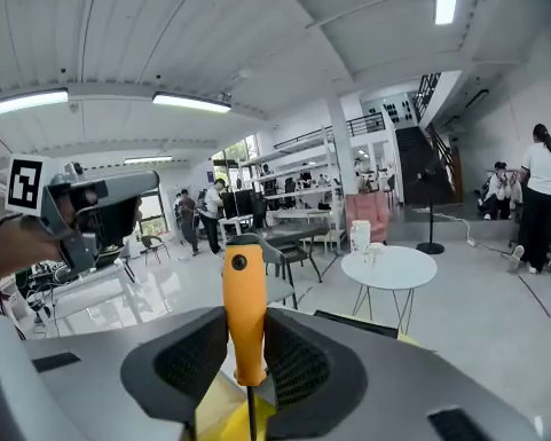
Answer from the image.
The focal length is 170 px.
- point <179, 181> range from camera: 4.87 m
- point <210, 289> camera depth: 2.32 m
- foreground pick, point <351, 302> vs point <262, 116>: point <351, 302>
- camera depth of point <109, 282>: 1.18 m
